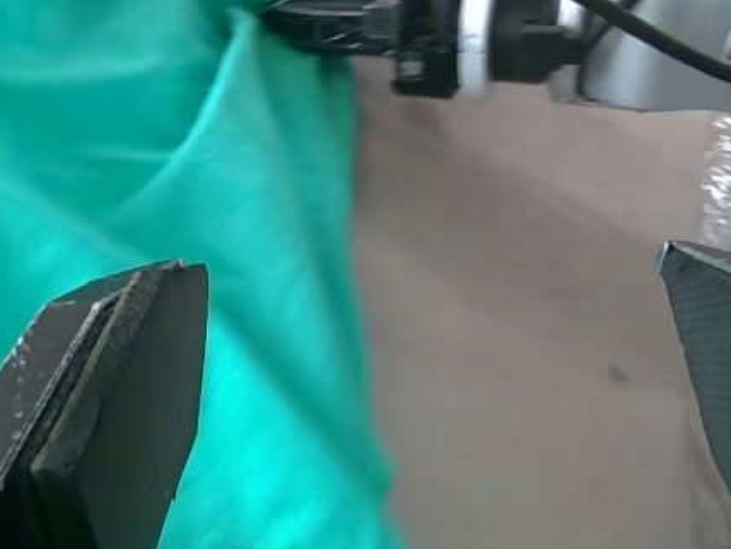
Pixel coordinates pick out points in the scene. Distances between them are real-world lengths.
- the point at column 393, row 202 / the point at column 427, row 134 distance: 5 cm.
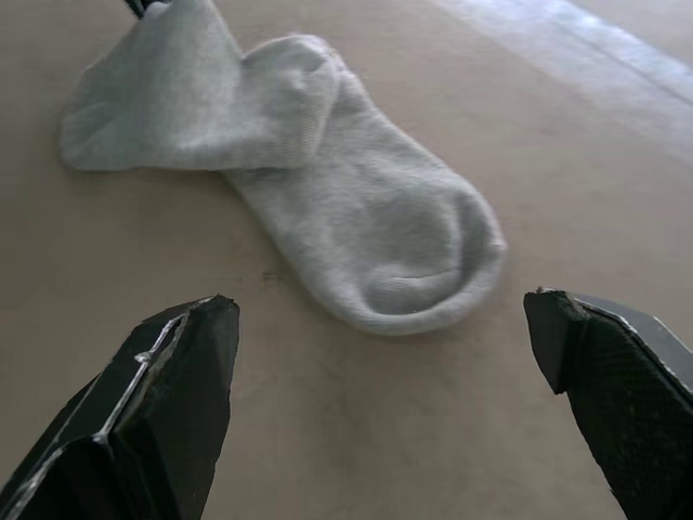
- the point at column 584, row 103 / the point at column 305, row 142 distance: 12 cm.
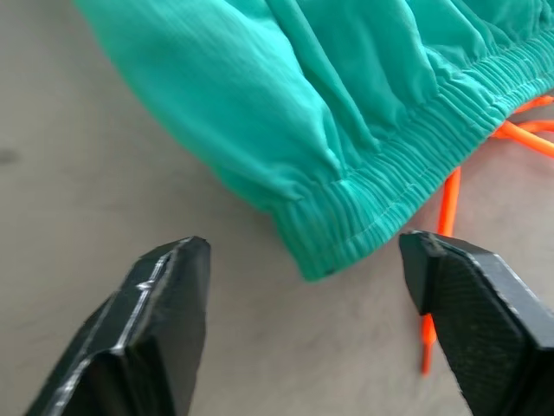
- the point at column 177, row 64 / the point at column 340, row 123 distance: 5 cm.
